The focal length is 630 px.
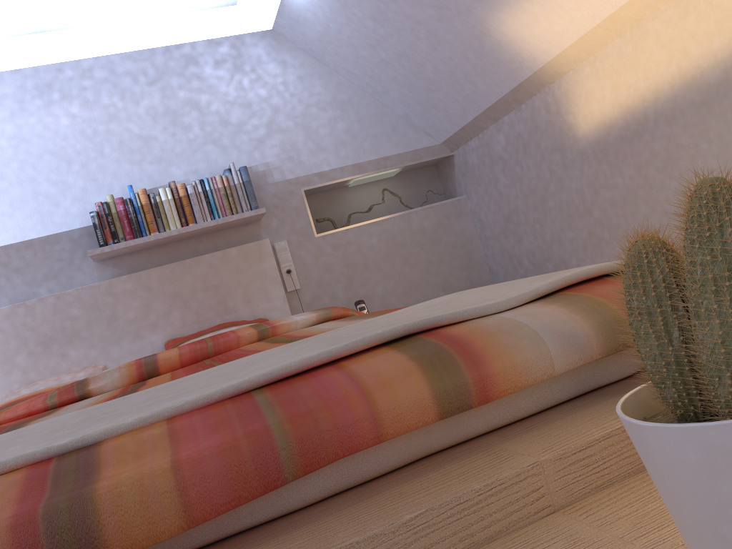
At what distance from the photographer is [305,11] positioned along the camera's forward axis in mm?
3438

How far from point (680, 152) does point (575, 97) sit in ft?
2.00

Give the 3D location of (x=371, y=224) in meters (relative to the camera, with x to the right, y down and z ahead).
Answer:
(0.03, -0.30, 3.82)

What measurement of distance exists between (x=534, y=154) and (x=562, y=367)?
2677mm

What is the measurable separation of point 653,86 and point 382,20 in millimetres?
1375

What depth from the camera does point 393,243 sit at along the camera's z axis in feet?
12.6

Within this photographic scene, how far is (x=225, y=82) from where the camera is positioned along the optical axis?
3.66m

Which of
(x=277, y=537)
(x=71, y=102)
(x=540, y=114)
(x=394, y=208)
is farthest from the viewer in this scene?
(x=394, y=208)

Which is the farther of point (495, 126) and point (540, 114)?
point (495, 126)

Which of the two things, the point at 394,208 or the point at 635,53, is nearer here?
the point at 635,53

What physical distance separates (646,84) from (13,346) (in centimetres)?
309

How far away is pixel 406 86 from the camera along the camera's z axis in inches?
142

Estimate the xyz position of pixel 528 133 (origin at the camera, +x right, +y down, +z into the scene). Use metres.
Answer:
(0.83, -0.72, 3.25)

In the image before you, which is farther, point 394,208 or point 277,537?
point 394,208

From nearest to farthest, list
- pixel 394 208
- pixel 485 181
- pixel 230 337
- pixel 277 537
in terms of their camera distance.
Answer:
1. pixel 277 537
2. pixel 230 337
3. pixel 485 181
4. pixel 394 208

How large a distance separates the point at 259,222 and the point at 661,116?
2135 mm

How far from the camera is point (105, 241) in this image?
3.19m

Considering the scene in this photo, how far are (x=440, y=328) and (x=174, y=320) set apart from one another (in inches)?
107

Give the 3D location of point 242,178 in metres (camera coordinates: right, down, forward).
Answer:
(-0.67, -0.52, 3.43)

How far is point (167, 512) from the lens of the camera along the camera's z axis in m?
0.60

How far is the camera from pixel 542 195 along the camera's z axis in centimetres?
328

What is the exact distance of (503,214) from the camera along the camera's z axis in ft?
12.1

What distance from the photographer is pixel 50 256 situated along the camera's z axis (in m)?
3.30
